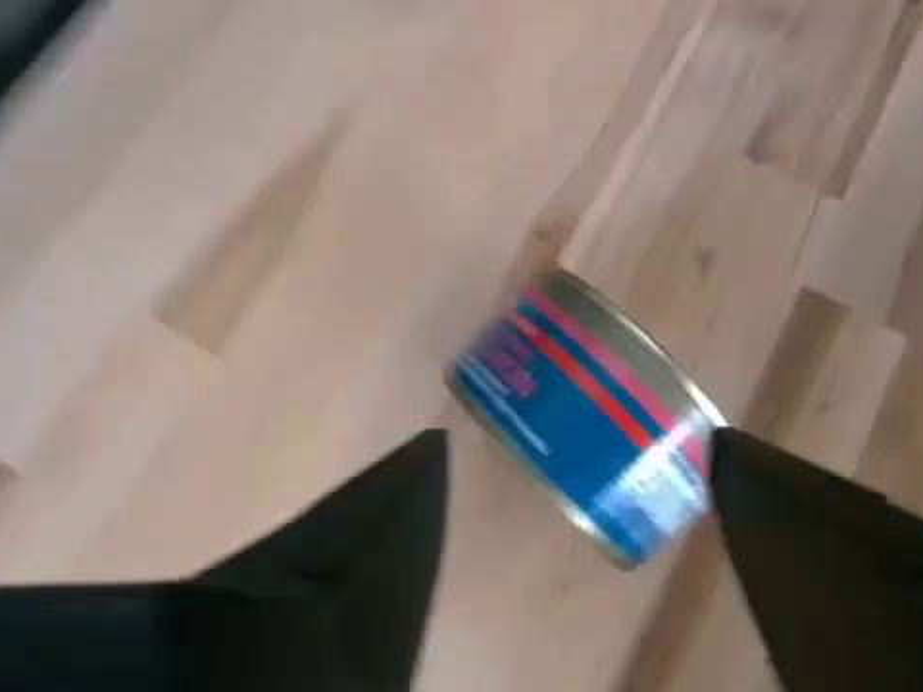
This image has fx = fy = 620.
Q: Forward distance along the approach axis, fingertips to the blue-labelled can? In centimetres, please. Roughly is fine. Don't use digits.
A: Four centimetres
